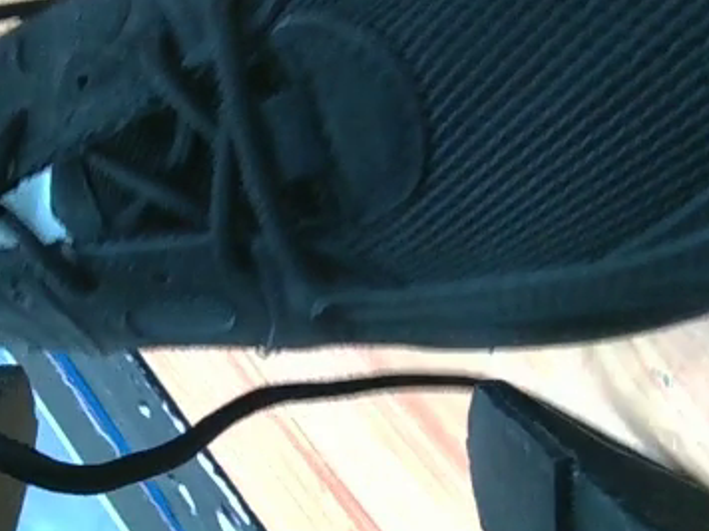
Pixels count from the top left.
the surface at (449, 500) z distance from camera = 0.25 m
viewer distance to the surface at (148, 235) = 0.14 m
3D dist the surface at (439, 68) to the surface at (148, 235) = 0.06 m
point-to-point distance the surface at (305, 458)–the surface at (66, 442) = 0.22 m
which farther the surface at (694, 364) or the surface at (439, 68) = the surface at (694, 364)
